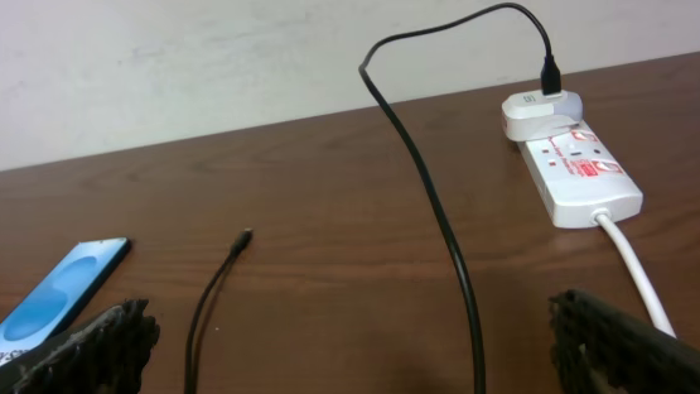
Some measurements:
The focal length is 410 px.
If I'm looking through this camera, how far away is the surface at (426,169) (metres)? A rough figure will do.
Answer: Approximately 0.44 m.
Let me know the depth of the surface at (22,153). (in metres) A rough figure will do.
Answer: Roughly 0.71 m from the viewpoint.
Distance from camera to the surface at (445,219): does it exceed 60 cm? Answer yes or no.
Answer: no
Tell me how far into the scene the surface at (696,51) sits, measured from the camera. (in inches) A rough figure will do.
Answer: The depth is 21 in.
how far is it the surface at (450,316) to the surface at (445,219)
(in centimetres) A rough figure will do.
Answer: They're about 10 cm apart.
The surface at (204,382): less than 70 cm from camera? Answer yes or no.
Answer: yes
